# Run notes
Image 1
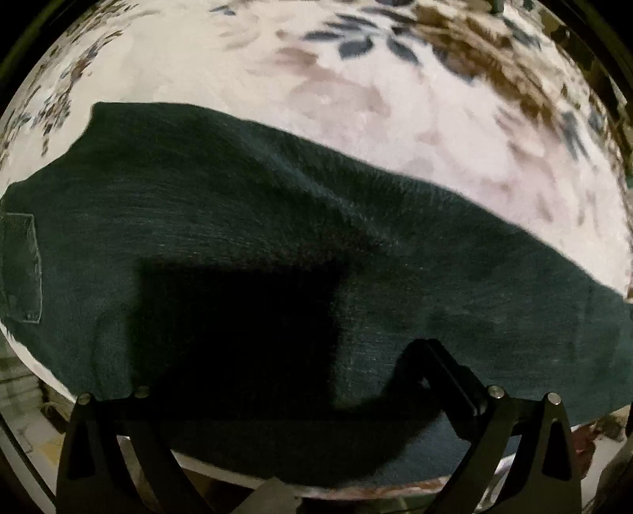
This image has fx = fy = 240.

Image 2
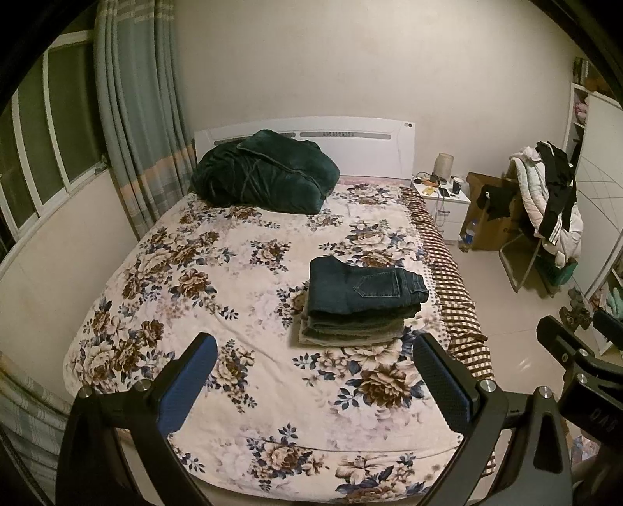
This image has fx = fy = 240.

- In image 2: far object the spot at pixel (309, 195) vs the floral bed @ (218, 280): the spot at pixel (309, 195)
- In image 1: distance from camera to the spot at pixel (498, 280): 13.6cm
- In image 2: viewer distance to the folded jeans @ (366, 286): 69.0cm
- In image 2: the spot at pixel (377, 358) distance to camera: 70.8cm
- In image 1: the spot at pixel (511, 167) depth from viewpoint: 14.7cm
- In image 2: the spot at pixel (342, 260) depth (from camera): 107.8cm
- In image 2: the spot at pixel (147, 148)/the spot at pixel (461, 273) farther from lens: the spot at pixel (461, 273)
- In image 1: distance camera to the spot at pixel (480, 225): 14.0cm
